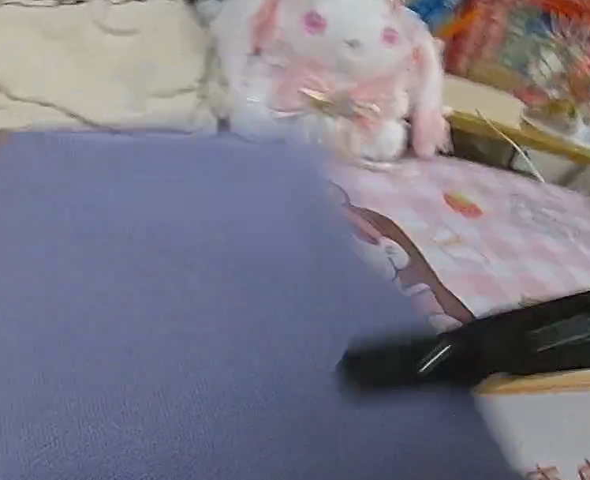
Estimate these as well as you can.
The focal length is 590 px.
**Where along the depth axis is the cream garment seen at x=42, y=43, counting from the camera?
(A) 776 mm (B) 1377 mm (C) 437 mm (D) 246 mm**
C

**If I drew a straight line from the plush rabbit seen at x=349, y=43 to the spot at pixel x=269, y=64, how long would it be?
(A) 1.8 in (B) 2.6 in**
B

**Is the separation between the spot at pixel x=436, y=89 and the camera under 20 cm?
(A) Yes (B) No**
B

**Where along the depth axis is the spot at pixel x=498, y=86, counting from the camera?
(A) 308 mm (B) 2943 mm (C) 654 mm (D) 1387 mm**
C

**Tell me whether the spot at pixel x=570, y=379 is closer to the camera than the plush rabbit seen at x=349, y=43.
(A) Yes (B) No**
A

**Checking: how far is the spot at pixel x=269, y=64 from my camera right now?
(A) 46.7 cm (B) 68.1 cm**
A

